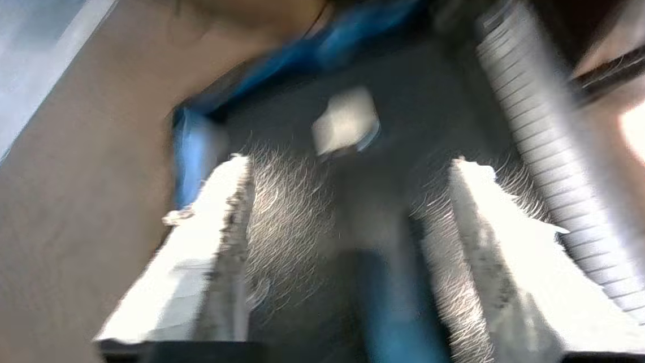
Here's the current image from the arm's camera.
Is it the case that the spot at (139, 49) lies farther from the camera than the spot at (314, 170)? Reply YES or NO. YES
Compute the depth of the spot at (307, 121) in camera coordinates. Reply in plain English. Roughly 14.2 inches from the viewpoint.
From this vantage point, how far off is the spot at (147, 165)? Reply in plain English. Around 15.7 inches.
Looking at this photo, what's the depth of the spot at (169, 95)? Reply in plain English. That's 16.4 inches.
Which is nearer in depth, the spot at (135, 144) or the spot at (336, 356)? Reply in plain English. The spot at (336, 356), by the look of it.
